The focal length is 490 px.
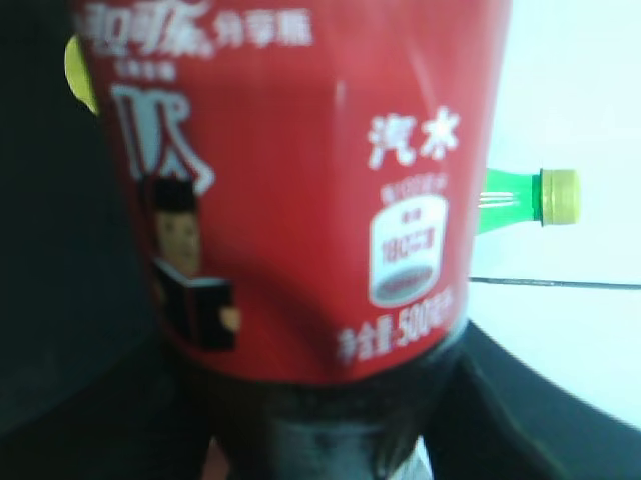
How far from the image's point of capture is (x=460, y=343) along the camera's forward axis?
89 millimetres

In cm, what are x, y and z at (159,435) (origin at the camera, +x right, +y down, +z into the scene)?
(-2.5, 3.2, 7.5)

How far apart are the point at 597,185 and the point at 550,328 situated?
109 millimetres

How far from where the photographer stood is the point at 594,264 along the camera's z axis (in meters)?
0.351

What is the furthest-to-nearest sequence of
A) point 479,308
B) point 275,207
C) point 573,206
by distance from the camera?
point 479,308
point 573,206
point 275,207

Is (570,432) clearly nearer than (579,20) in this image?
Yes

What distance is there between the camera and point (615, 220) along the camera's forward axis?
0.341 meters

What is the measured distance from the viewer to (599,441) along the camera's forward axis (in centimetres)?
6.0

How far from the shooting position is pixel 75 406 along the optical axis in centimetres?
7.2

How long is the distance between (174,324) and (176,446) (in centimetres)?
2.6

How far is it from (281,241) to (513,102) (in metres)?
0.345

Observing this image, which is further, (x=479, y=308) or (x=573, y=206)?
(x=479, y=308)

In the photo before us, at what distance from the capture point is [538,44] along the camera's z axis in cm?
34.8

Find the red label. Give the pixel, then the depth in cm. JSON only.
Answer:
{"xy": [291, 180], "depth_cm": 5.7}

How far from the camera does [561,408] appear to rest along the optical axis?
0.227 ft

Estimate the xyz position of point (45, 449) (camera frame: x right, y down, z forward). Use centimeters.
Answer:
(-3.4, 2.8, 6.1)

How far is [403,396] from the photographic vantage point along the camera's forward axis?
7.9 cm
